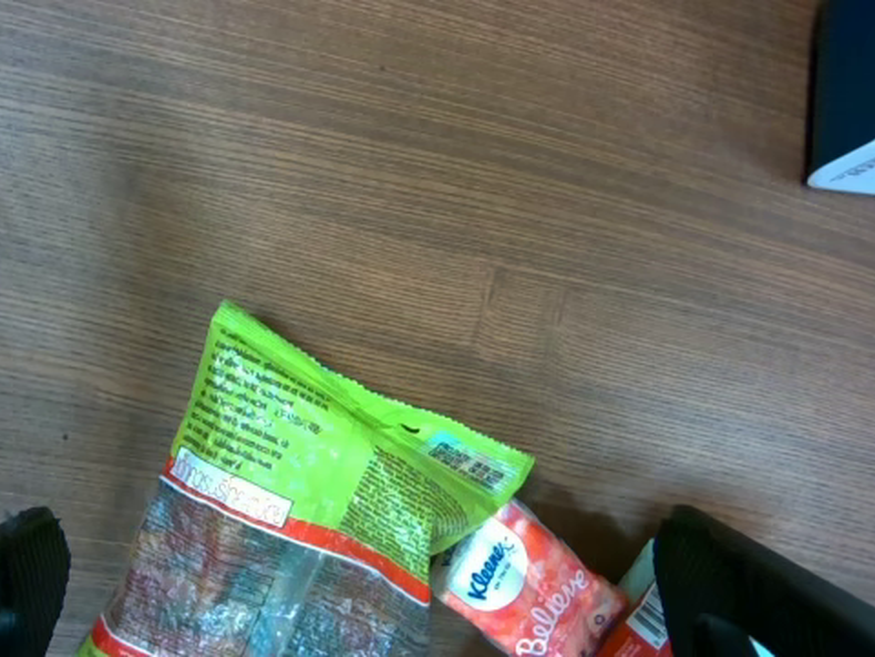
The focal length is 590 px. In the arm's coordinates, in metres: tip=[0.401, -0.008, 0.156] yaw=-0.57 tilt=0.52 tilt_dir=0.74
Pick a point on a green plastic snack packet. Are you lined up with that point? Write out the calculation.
Green plastic snack packet: at (329, 482)
Spot straight below the gripper: (309, 433)
Offset right in the image: about 0.008 m
Offset up in the image: about -0.018 m
Image right, in the arm's axes = (cos(yaw), sin(yaw)) = (cos(-0.57), sin(-0.57)) = (0.842, -0.540)
Image up, in the arm's axes = (-sin(yaw), cos(yaw)) = (0.540, 0.842)
Move = offset right * image right + offset up * image up = 0.008 * (0.842, -0.540) + (-0.018) * (0.540, 0.842) = (-0.003, -0.019) m
New position = tip + move = (0.401, -0.008) + (-0.003, -0.019) = (0.398, -0.027) m
Length of the move = sqrt((-0.003)^2 + (-0.019)^2) = 0.019 m
Lined up (within 0.02 m)? 0.019 < 0.02, so yes
